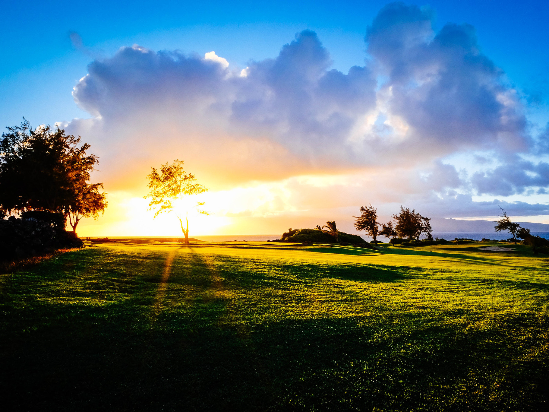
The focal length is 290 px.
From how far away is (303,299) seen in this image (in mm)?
11540

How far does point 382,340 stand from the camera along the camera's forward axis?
7.79 m

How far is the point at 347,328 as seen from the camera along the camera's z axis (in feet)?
28.0

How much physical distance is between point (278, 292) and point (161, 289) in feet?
15.4

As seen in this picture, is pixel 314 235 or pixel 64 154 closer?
pixel 64 154

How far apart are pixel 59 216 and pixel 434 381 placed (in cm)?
2387

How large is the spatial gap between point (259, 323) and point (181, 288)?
4730 mm

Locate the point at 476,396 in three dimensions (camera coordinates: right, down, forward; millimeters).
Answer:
(4149, 3897, 5642)

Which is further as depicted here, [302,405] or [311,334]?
[311,334]

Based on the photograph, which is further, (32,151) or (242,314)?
(32,151)

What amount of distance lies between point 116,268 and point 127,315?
591cm

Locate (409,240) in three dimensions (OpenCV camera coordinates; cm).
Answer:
(3492, 893, 7175)

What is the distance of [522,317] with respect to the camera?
9.90 metres

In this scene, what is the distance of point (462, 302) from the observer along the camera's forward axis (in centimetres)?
1181

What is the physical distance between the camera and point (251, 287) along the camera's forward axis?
12.6 meters

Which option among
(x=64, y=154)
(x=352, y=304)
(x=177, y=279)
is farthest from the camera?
(x=64, y=154)

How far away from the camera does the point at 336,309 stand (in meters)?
10.4

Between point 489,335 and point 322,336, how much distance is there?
506 centimetres

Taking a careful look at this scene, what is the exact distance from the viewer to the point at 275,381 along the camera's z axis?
5.95 meters

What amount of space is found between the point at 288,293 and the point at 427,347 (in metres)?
5.95

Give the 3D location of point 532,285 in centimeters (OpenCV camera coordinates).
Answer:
(1516, 465, 1601)

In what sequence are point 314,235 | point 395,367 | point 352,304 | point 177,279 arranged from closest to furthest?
point 395,367 < point 352,304 < point 177,279 < point 314,235

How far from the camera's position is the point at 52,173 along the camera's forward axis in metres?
34.2
